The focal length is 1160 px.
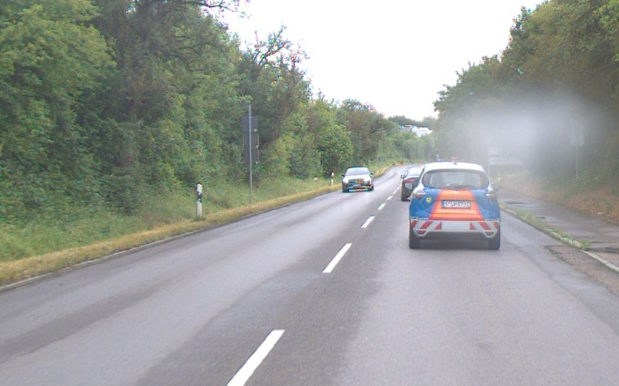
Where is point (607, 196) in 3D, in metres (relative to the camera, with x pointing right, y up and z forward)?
(8.56, -0.11, 32.65)

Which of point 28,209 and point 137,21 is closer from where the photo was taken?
point 28,209

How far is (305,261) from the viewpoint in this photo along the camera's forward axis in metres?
19.1

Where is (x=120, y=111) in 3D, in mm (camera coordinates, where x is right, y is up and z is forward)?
(-5572, 2329, 35411)

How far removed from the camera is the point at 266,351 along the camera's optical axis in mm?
9722

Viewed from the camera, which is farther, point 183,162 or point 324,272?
point 183,162

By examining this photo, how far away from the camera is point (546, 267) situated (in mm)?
17737

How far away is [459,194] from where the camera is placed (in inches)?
796

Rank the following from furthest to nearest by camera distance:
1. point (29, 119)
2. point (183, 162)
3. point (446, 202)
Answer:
point (183, 162) → point (29, 119) → point (446, 202)

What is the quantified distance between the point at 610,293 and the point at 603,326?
2.85 metres

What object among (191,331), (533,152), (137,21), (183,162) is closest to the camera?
(191,331)

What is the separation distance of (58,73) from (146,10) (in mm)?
6197

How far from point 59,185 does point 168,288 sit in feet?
54.3

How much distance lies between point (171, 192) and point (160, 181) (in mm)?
819

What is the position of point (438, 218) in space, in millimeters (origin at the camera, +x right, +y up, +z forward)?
(2262, -431, 20334)

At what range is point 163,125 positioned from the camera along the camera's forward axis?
42267 mm

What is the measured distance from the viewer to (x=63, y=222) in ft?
91.7

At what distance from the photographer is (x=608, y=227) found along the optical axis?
27209mm

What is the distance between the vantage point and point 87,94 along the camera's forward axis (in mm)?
34237

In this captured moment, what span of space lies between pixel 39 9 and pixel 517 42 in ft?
121

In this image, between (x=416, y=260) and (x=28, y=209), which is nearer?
(x=416, y=260)

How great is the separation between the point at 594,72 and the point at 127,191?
14.8 m

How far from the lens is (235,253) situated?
2136 centimetres
